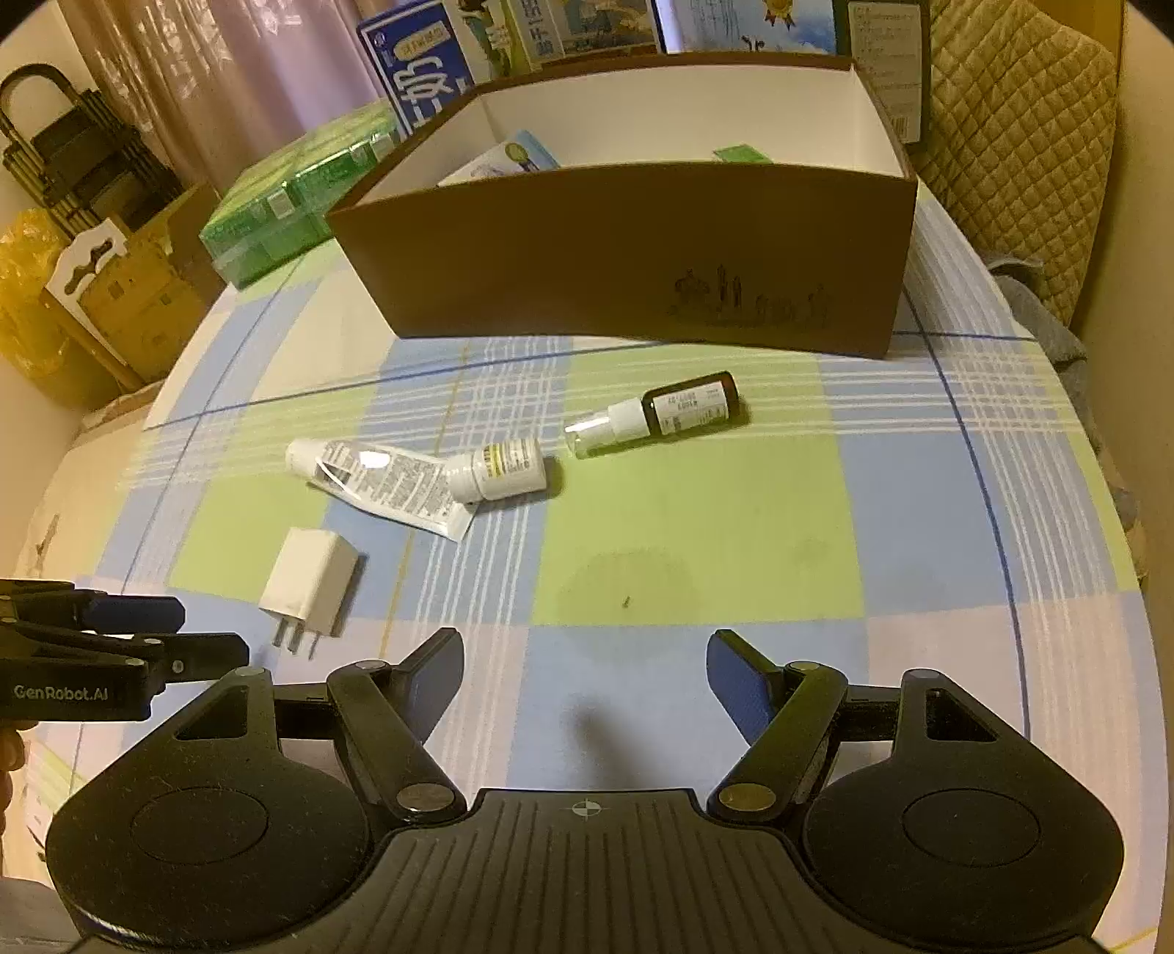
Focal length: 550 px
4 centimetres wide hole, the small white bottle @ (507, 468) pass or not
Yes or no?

yes

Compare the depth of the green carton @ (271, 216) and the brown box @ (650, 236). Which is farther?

the green carton

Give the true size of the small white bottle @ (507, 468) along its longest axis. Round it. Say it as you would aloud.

five centimetres

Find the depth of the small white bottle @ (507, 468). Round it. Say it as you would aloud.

twenty-seven centimetres

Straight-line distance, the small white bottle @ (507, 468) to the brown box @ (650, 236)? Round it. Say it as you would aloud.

fourteen centimetres

